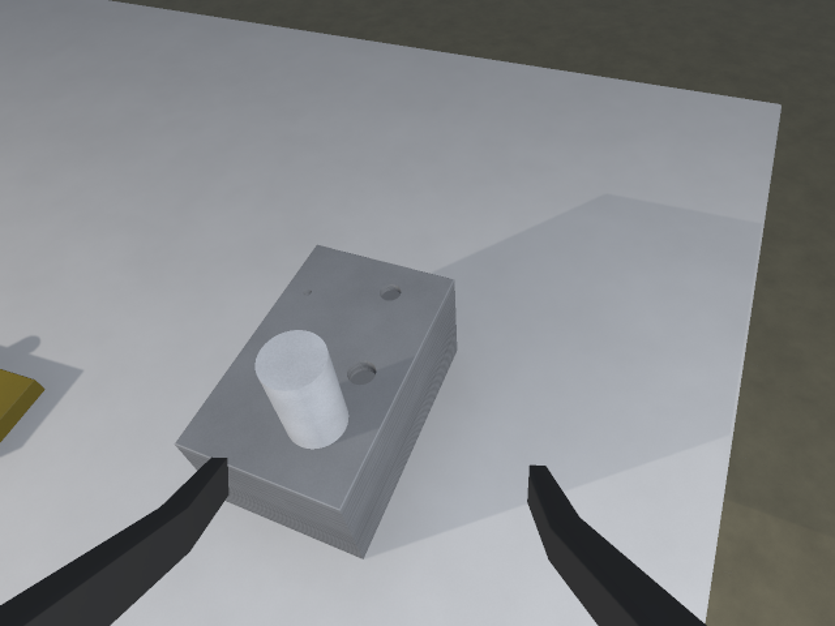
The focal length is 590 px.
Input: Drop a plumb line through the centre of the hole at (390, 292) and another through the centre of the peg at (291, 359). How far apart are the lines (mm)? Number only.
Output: 79
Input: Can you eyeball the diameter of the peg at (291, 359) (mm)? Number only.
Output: 28
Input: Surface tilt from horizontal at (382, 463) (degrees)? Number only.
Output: 90
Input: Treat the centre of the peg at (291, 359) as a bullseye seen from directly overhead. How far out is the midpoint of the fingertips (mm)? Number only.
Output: 72
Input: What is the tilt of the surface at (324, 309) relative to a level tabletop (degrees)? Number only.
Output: 0
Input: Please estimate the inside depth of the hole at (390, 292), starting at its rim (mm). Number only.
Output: 5
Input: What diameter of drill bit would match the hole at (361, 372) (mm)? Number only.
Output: 14
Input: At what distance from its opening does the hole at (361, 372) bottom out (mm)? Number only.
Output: 9
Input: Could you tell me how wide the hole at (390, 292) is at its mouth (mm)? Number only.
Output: 11
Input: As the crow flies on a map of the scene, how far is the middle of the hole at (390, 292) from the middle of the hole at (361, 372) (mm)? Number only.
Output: 50
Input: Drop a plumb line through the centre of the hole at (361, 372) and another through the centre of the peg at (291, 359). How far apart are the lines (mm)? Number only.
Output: 30
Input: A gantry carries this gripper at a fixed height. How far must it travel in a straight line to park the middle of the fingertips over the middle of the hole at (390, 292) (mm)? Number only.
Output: 134
